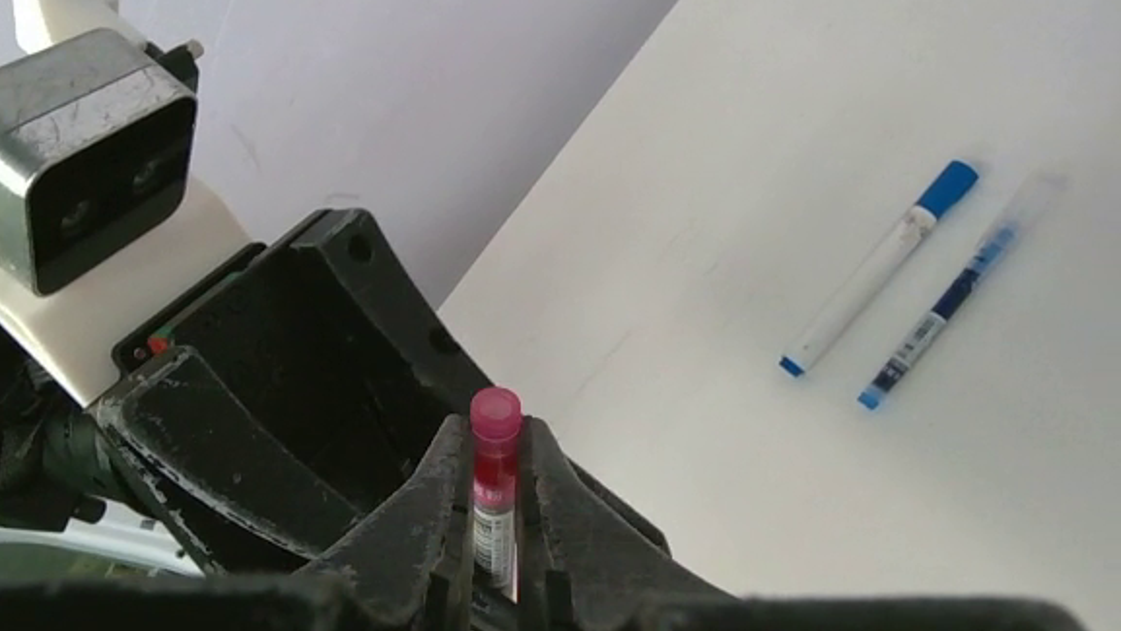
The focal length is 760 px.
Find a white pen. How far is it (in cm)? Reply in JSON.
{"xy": [952, 185], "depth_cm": 40.4}
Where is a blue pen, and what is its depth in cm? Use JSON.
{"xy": [1034, 195], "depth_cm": 38.0}
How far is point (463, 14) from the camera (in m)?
0.673
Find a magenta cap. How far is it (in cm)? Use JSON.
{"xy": [494, 408], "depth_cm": 13.9}
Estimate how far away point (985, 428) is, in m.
0.348
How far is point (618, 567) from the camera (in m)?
0.079
